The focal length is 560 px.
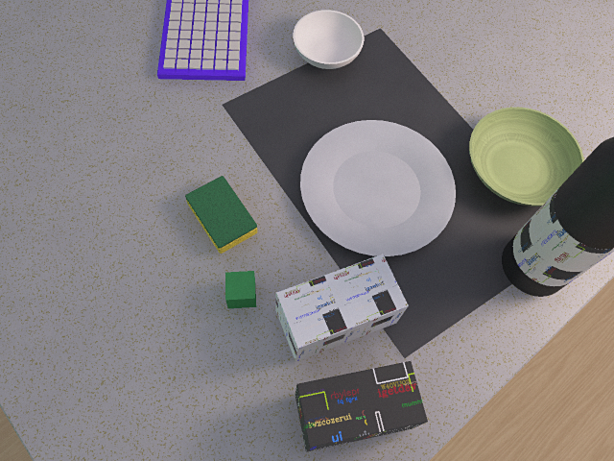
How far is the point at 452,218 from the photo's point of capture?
761 millimetres

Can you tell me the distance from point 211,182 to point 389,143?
0.26m

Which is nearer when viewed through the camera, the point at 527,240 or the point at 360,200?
the point at 527,240

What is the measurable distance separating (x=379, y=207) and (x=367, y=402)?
0.28 m

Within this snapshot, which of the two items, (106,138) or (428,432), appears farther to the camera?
(106,138)

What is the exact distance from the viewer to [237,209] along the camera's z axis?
2.382 feet

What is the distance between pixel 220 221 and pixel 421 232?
0.26 metres

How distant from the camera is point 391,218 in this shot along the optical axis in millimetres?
752

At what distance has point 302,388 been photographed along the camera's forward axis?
0.58 meters

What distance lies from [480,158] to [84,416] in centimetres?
60.9

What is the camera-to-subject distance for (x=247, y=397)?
2.134 feet

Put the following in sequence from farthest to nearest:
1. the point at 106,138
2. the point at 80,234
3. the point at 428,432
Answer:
the point at 106,138 > the point at 80,234 > the point at 428,432

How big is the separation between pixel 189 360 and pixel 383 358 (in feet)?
0.77

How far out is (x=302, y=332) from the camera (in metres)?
0.61

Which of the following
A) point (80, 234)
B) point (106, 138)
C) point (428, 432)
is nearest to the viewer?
point (428, 432)

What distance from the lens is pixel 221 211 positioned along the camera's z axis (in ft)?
2.38

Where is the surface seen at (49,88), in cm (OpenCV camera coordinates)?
(-38.0, -20.9, 82.3)

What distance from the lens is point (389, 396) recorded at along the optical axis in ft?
1.92

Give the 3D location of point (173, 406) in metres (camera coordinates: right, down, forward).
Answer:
(-0.154, 0.203, 0.642)

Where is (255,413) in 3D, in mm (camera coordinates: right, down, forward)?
(-59, 211, 643)

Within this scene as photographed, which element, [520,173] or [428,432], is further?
[520,173]

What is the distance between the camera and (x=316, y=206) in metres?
0.74

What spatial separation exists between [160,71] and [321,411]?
54.5 centimetres
